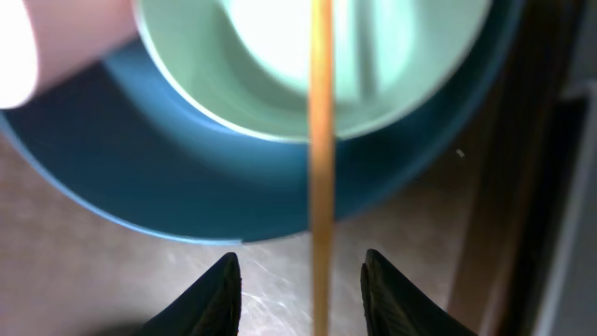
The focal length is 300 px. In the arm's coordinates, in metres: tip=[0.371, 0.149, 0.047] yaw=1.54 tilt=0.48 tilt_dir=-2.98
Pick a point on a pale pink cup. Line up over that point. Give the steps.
Pale pink cup: at (59, 33)
Spot straight below the gripper: (306, 242)
Error right in the picture ≈ -0.065 m
Error up in the picture ≈ 0.072 m
Picture right, in the arm's axes = (cos(yaw), sin(yaw)) = (cos(1.54), sin(1.54)) = (0.031, 1.000)
Picture up, in the arm's axes = (-sin(yaw), cos(yaw)) = (-1.000, 0.031)
Move = error right × picture right + error up × picture up = -0.065 × (0.031, 1.000) + 0.072 × (-1.000, 0.031) = (-0.074, -0.063) m
Target = tip + move = (0.371, 0.149) + (-0.074, -0.063) = (0.297, 0.086) m
Length of the move = √((-0.074)² + (-0.063)²) = 0.097 m
Lined up already (within 0.02 m)? 0.097 ≥ 0.02, so no
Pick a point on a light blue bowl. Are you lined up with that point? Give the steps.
Light blue bowl: at (201, 185)
Spot straight below the gripper: (306, 242)
Error right in the picture ≈ -0.045 m
Error up in the picture ≈ 0.029 m
Picture right, in the arm's axes = (cos(yaw), sin(yaw)) = (cos(1.54), sin(1.54)) = (0.031, 1.000)
Picture up, in the arm's axes = (-sin(yaw), cos(yaw)) = (-1.000, 0.031)
Move = error right × picture right + error up × picture up = -0.045 × (0.031, 1.000) + 0.029 × (-1.000, 0.031) = (-0.030, -0.044) m
Target = tip + move = (0.371, 0.149) + (-0.030, -0.044) = (0.341, 0.105) m
Length of the move = √((-0.030)² + (-0.044)²) = 0.053 m
Lined up (within 0.02 m)? 0.053 ≥ 0.02, so no
